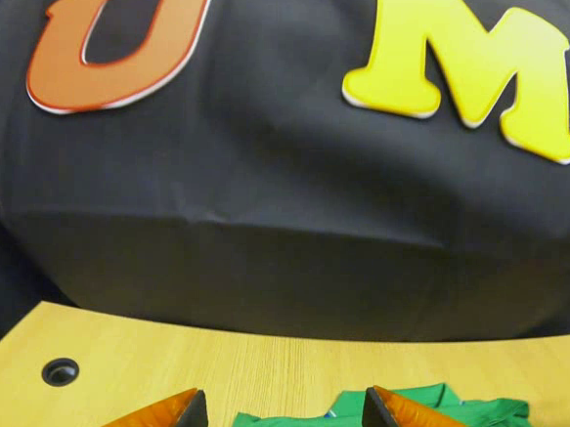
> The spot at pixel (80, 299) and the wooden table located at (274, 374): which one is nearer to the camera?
the wooden table located at (274, 374)
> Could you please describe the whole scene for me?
A black surface carrying an orange curved letter shape and a yellow M fills the upper part of the view. Below it is a yellowish wooden tabletop with a round dark hole or fitting on the left and a piece of green fabric at the bottom. The orange and black fingers of a gripper reach in from the bottom edge.
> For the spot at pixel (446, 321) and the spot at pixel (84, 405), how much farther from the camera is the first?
16.3 centimetres
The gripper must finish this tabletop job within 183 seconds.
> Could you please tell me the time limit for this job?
183 seconds
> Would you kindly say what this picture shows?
The picture shows an orange curved letter shape and a yellow letter M on a black surface, with a wooden tabletop and some green fabric in front.
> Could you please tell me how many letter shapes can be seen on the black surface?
Two letter shapes
